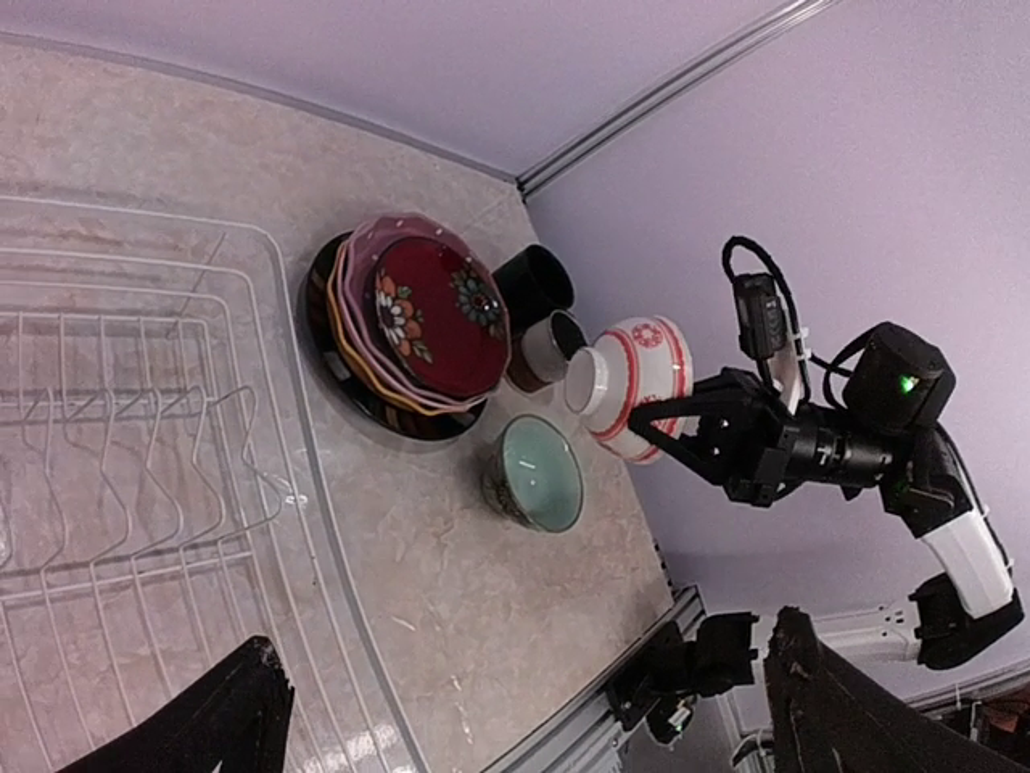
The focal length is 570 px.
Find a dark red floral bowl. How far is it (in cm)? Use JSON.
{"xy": [441, 314], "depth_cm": 52.4}
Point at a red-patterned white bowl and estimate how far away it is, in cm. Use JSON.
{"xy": [638, 363], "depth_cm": 38.1}
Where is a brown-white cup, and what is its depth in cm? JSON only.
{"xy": [541, 353], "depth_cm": 63.5}
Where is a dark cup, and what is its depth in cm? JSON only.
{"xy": [531, 293], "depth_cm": 64.2}
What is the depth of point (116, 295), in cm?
34.1
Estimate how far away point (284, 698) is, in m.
0.095
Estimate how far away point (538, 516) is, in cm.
56.3
